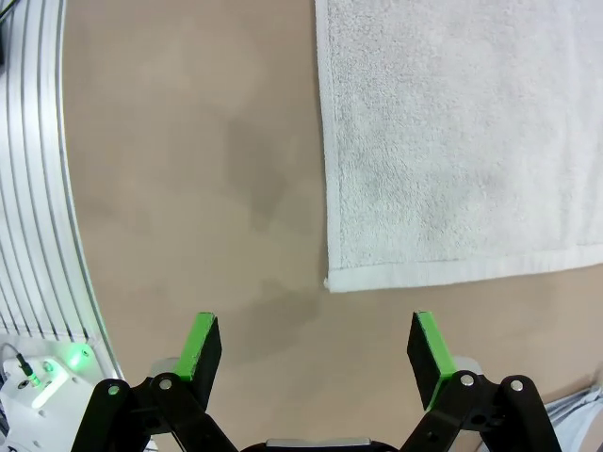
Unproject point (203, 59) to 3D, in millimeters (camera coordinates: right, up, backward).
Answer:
(-53, 91, -161)

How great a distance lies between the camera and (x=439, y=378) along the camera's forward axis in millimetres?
94

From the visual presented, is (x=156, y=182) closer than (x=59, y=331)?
Yes

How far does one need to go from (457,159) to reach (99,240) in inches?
8.65

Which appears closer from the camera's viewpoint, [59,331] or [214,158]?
[214,158]

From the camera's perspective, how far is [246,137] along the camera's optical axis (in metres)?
0.173

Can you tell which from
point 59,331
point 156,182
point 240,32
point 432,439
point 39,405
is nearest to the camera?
point 432,439

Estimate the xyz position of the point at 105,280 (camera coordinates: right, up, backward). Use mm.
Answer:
(-127, -32, -194)

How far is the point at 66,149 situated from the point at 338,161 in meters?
0.165

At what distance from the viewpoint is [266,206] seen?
0.184m

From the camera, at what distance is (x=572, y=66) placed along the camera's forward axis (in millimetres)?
160

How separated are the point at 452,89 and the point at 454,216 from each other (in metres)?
0.073

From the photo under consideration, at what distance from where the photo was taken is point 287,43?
0.526 feet

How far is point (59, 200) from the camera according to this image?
1.029 ft

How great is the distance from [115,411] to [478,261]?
204 mm

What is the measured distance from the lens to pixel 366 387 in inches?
8.68

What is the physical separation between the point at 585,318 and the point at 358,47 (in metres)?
0.281

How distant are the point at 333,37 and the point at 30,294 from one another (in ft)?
1.520

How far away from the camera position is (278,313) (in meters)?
0.202

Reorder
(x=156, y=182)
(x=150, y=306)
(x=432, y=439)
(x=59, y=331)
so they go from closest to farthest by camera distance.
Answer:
(x=432, y=439), (x=156, y=182), (x=150, y=306), (x=59, y=331)

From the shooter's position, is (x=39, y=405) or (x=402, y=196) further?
(x=39, y=405)

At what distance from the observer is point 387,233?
0.189 meters

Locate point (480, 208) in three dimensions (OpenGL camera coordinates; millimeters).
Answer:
(106, 14, -186)
